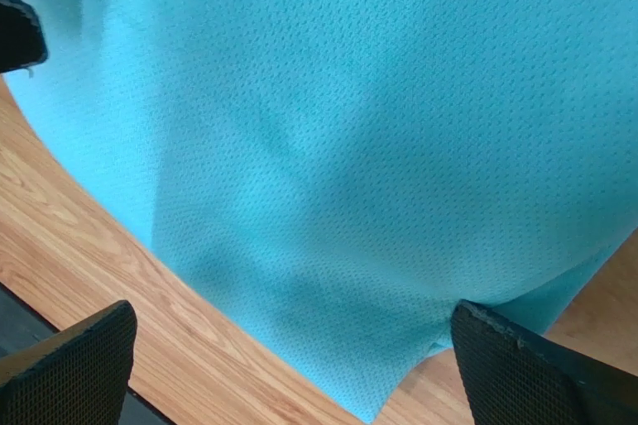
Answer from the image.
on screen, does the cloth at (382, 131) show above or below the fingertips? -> above
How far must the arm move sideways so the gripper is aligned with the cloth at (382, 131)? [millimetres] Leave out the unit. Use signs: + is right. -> 19
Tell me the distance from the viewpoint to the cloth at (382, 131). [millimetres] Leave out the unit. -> 117
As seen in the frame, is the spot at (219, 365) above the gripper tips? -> no
